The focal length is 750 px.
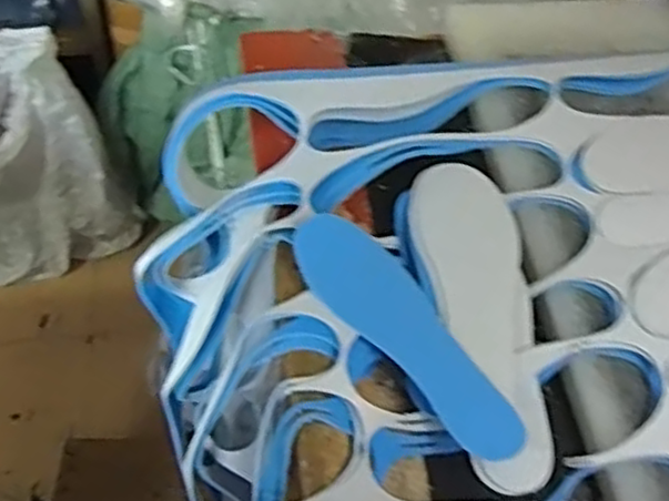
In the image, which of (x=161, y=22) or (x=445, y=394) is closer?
(x=445, y=394)

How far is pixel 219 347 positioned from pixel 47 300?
46.78 inches

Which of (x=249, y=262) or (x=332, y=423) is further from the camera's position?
(x=249, y=262)

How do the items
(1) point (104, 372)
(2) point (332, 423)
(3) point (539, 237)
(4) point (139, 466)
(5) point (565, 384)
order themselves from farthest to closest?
(1) point (104, 372)
(4) point (139, 466)
(3) point (539, 237)
(5) point (565, 384)
(2) point (332, 423)

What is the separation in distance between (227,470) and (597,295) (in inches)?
13.71

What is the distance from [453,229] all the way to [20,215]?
132.5 cm

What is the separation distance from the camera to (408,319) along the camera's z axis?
624 millimetres

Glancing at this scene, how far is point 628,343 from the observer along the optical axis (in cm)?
60.8

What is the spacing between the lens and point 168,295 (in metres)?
0.711

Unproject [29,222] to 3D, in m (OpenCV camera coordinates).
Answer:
(-0.693, -0.064, 1.725)

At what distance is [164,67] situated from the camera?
153.6 cm

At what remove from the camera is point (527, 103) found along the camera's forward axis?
78.9 cm

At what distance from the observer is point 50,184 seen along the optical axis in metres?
1.631

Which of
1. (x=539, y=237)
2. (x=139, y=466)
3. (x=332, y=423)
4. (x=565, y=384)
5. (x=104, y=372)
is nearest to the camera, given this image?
(x=332, y=423)

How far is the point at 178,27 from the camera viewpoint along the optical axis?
148.0cm

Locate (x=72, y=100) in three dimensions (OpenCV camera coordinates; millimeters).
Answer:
(-507, -291, 1469)

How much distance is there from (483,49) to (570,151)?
0.651 feet

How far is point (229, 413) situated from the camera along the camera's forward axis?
67.8 cm

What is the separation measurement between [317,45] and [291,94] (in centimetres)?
15.7

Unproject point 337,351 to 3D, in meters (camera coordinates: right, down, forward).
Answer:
(0.003, 0.078, 0.580)

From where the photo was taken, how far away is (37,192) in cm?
169.0

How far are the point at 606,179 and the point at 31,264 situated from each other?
138.6cm

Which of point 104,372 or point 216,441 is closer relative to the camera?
point 216,441
